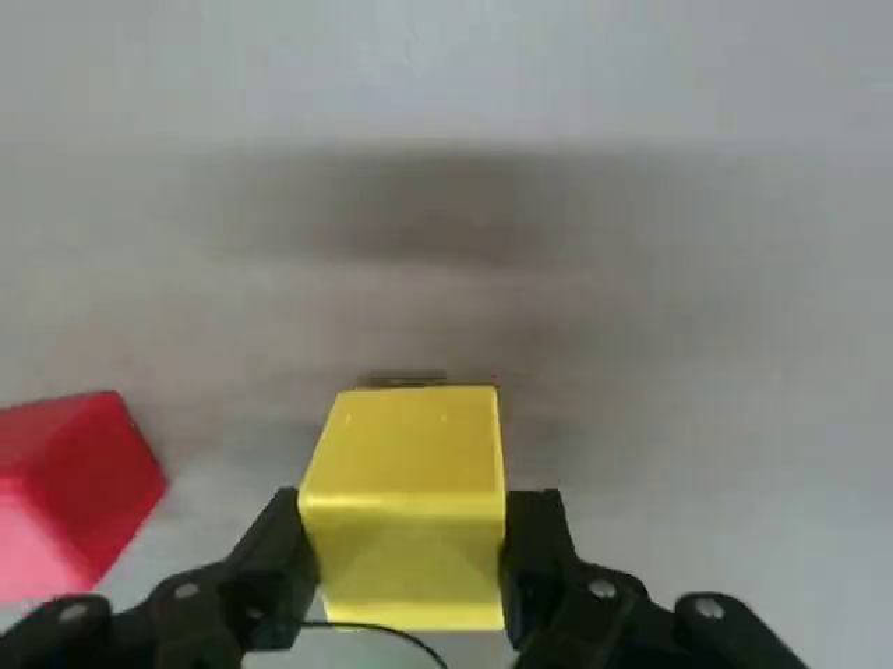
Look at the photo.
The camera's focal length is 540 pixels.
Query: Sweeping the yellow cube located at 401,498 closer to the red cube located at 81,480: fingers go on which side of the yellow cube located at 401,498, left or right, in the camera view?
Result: Right
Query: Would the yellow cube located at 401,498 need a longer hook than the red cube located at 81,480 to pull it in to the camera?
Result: No
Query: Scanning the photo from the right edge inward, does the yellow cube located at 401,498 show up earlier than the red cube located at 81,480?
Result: Yes
